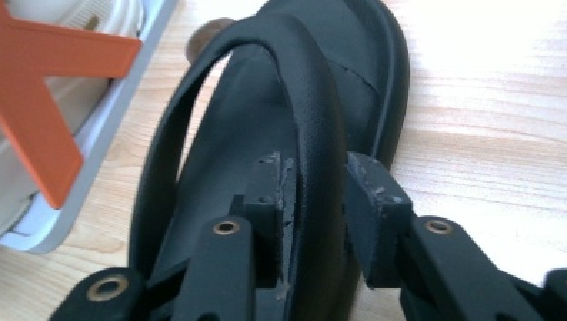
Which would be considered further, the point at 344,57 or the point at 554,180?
the point at 344,57

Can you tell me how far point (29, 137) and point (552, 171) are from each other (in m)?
0.278

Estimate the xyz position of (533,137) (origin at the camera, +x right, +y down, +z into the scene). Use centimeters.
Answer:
(11.9, -1.1, 14.5)

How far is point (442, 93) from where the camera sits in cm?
16.9

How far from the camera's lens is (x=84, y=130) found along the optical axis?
0.236 m

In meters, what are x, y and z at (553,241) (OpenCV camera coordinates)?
(0.113, 0.034, 0.127)

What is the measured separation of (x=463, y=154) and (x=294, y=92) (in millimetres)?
100

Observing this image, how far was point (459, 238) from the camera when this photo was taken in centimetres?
6.5

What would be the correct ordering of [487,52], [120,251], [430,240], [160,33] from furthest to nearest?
[160,33], [120,251], [487,52], [430,240]

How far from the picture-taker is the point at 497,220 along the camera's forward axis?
136 millimetres

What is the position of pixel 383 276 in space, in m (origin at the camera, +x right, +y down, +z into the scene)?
(0.025, 0.029, 0.076)

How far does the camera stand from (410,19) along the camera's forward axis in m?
0.196

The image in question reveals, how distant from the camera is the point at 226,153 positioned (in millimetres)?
190

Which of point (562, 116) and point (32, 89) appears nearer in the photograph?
point (562, 116)

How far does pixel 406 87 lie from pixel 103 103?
0.219 meters

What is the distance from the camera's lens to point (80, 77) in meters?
0.228

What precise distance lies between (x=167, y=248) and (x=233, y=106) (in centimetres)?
9.6

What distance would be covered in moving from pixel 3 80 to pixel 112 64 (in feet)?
0.234

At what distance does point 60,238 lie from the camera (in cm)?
21.2

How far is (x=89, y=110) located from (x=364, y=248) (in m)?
0.244

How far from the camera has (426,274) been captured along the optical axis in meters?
0.060

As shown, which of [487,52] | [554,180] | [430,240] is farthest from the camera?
[487,52]
